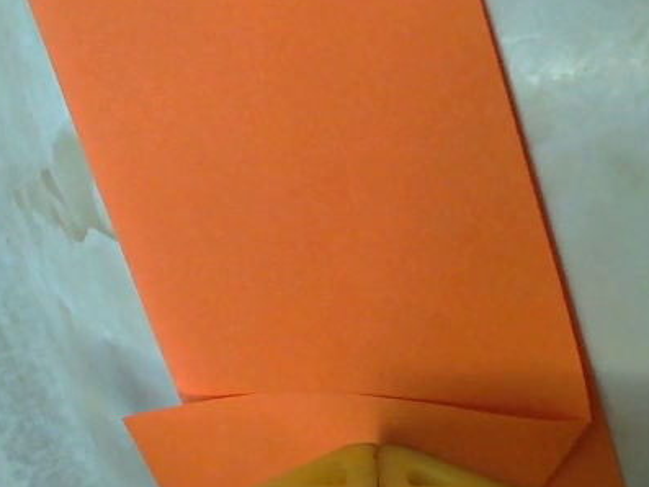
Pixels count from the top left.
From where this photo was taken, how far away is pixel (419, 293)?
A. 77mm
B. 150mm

A.

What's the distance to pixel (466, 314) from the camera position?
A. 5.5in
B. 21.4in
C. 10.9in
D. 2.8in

D.

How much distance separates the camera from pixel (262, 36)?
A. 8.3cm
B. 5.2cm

A.

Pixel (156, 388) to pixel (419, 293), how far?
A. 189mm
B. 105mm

B.

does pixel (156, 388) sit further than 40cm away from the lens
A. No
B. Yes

A.

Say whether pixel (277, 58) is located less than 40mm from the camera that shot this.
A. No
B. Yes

A.

